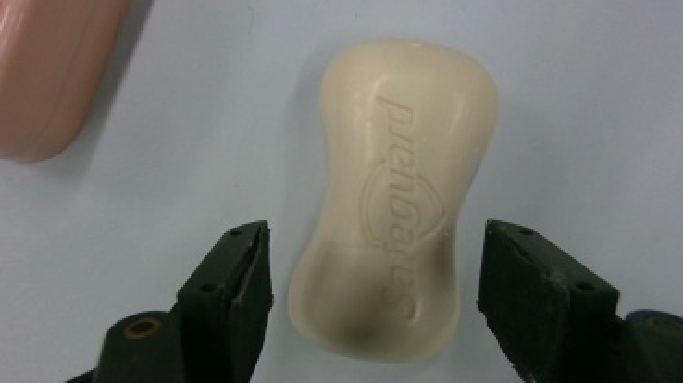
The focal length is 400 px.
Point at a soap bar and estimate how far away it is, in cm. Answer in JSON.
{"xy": [408, 95], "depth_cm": 10.8}
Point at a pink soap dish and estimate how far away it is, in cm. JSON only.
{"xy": [32, 43], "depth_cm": 10.6}
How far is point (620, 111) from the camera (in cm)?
13.6
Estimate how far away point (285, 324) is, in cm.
14.3
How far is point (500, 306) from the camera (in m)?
0.09
